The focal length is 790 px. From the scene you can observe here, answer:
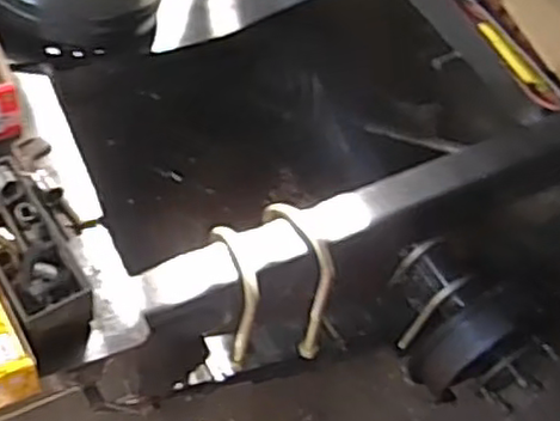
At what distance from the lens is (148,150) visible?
5.583ft

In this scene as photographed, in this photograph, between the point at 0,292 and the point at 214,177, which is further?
the point at 214,177

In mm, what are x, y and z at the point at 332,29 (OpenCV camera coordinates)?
(116, -408, 1806)

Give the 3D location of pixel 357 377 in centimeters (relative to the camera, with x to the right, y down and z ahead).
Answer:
(14.7, 32.0, 152.4)

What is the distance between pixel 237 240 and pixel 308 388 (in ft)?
2.125

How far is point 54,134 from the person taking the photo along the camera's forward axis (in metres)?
0.992

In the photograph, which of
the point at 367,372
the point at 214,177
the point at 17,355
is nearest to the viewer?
the point at 17,355

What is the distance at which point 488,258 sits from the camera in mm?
1560

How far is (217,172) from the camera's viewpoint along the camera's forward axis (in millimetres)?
1699

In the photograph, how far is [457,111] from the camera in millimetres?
1798

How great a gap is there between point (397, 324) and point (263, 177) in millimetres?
502

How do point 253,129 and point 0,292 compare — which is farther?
point 253,129

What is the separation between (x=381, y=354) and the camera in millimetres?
1539

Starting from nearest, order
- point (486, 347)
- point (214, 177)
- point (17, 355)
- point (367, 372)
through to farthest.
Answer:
point (17, 355), point (486, 347), point (367, 372), point (214, 177)

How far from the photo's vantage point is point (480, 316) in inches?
48.55

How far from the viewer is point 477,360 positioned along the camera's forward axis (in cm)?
124.6

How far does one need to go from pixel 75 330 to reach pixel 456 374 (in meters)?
0.689

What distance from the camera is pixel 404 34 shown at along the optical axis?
180.2 cm

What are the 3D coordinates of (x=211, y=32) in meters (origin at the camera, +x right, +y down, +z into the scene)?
(-0.105, -0.272, 1.210)

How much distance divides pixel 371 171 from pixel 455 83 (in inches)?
15.45

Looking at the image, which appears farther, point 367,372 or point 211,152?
point 211,152

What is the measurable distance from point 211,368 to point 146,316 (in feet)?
0.914

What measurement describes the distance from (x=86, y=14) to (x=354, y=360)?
834 millimetres
